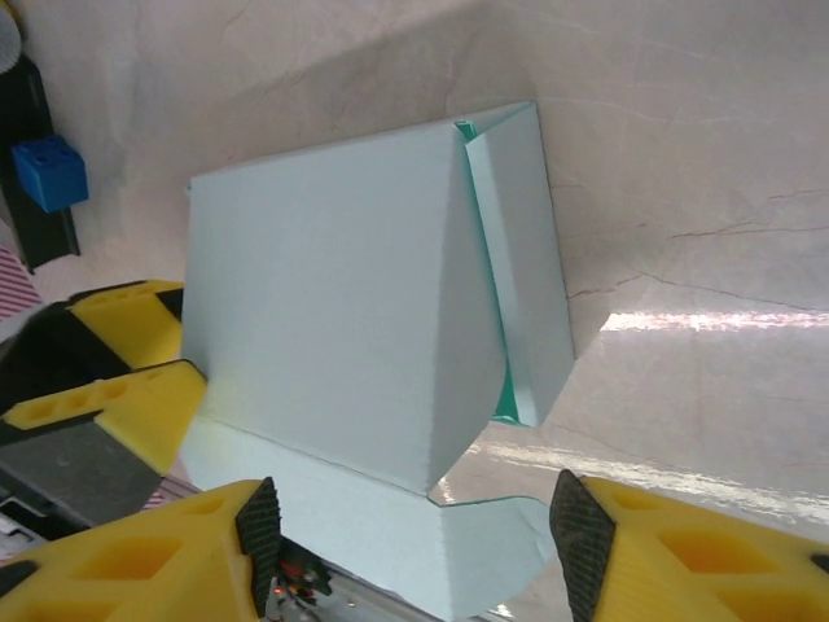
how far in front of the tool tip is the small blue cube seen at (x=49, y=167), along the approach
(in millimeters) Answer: 293 mm from the fingertips.
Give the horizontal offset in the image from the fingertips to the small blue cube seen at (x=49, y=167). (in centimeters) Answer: Best guess: 25.5 cm to the left.
